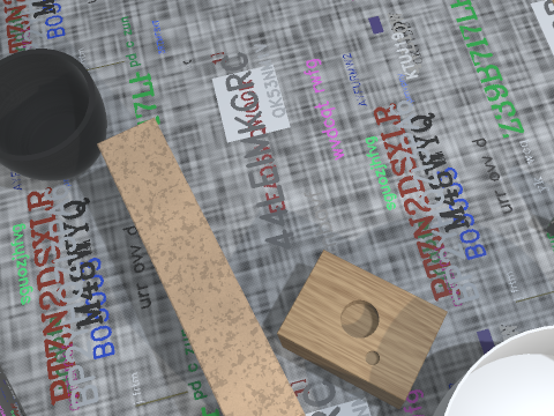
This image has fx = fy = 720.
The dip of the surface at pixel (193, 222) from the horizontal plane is 0 deg.
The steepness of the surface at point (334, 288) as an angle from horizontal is 0 deg.
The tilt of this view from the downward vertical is 22 deg.
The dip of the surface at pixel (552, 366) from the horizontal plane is 0 deg.
